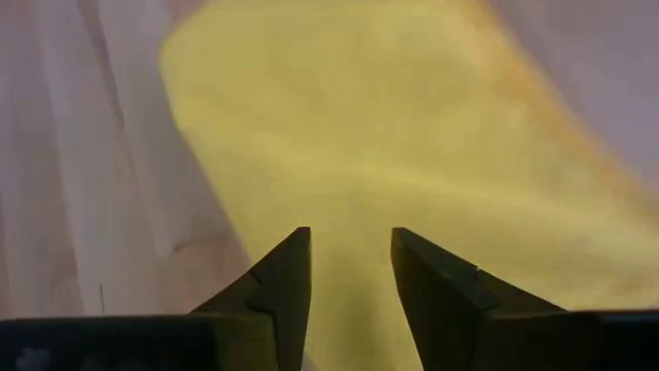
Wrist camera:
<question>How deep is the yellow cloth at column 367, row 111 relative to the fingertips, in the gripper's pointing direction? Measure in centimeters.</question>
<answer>7.5</answer>
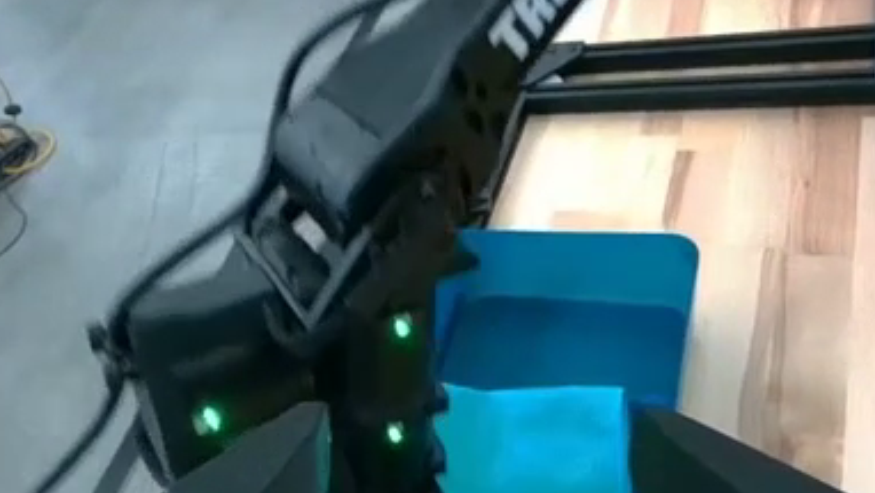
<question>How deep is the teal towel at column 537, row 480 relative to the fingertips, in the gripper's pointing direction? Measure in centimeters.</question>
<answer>30.0</answer>
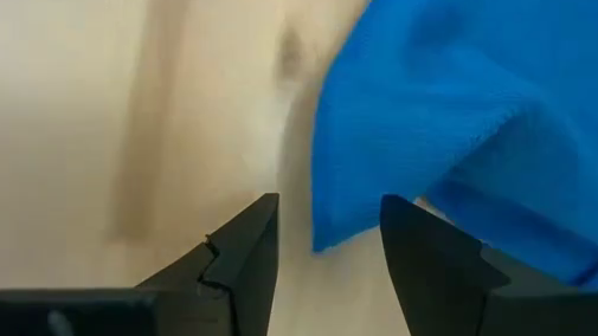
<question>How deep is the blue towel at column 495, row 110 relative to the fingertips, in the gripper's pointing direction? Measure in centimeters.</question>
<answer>2.0</answer>
